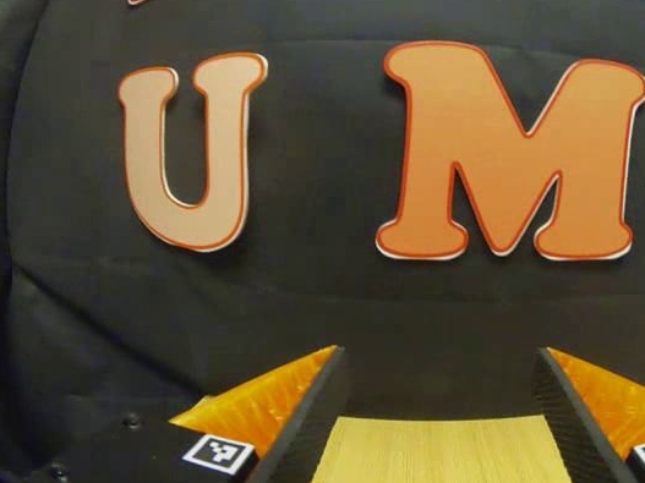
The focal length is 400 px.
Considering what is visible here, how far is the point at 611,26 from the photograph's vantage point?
15.18 inches

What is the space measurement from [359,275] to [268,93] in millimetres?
326

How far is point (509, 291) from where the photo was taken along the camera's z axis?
21.12 inches

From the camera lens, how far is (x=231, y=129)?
54.2cm

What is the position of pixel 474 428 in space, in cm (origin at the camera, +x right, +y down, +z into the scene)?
(23.6, 38.9, 58.9)

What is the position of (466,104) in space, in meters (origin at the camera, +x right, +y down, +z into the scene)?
(0.188, -0.210, 0.469)

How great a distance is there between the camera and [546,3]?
40.2 centimetres

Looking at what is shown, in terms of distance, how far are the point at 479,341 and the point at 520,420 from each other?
21.9cm

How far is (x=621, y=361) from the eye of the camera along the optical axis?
527mm

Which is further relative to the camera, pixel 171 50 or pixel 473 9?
pixel 171 50

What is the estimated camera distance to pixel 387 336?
592 mm

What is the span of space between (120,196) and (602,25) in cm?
85.5

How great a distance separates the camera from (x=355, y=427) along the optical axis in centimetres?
64.2

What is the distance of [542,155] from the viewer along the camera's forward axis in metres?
0.465

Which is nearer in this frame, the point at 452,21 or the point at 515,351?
the point at 452,21

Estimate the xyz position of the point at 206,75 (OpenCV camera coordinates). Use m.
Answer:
(-0.193, -0.270, 0.530)

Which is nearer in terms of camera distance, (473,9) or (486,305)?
(473,9)

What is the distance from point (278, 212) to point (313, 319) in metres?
0.195

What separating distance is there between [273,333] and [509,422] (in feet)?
1.474

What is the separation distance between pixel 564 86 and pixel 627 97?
0.366ft

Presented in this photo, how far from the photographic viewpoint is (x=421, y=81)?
47.2 centimetres
